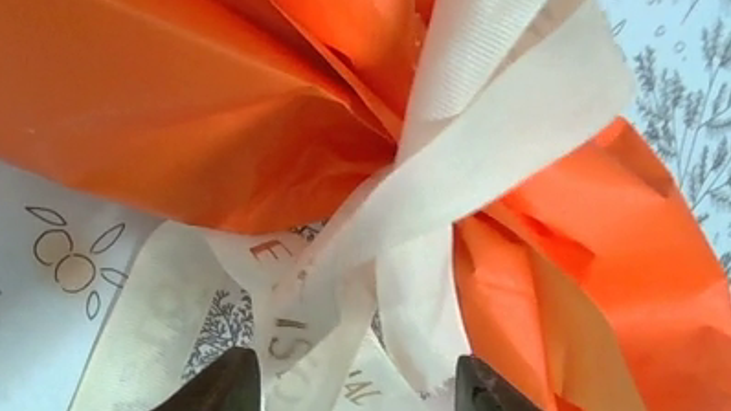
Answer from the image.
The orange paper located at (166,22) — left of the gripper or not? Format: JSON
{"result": true}
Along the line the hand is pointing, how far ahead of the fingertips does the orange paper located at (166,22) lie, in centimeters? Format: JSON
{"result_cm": 2.6}
